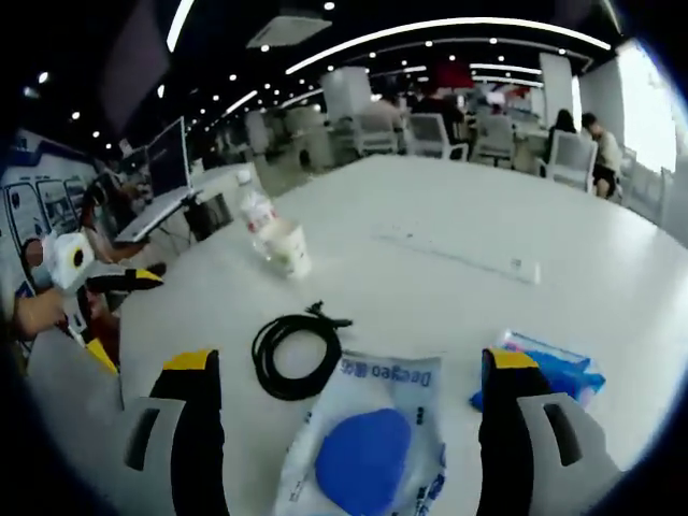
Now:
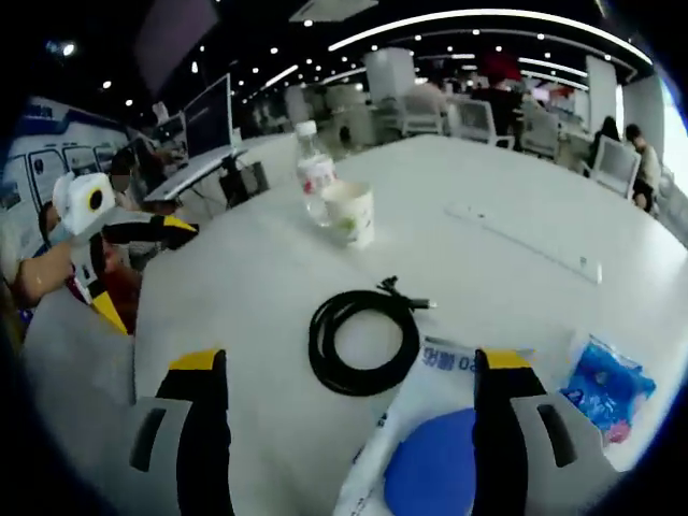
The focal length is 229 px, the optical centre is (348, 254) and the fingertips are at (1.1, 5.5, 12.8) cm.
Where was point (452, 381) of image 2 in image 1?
[366, 386]
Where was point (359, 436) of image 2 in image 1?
[290, 431]
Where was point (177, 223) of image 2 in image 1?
[148, 275]
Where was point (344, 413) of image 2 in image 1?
[282, 413]
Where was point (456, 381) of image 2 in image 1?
[370, 386]
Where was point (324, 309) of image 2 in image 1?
[265, 332]
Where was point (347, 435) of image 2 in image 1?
[282, 431]
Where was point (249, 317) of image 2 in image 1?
[209, 343]
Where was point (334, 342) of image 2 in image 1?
[273, 358]
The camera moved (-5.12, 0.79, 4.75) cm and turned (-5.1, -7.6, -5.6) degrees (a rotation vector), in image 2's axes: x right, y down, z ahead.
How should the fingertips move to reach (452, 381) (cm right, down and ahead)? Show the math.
Match in image 1: (366, 386)
Lens distortion: too large to triangulate
Estimated depth: about 14.9 cm
Right of the camera: about 8.3 cm
Down from the camera: about 10.2 cm
Offset = (right, down, depth) - fingertips = (8.3, 10.2, 14.9) - (1.1, 5.5, 12.8) = (7.2, 4.7, 2.1) cm
Would the fingertips close on that exact spot? no
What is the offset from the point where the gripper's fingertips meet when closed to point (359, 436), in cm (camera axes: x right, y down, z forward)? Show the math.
Match in image 1: (290, 431)
Lens distortion: too large to triangulate
Estimated depth: about 13.4 cm
Right of the camera: about 0.9 cm
Down from the camera: about 14.1 cm
Offset = (right, down, depth) - fingertips = (0.9, 14.1, 13.4) - (1.1, 5.5, 12.8) = (-0.2, 8.6, 0.6) cm
Would the fingertips close on that exact spot? no
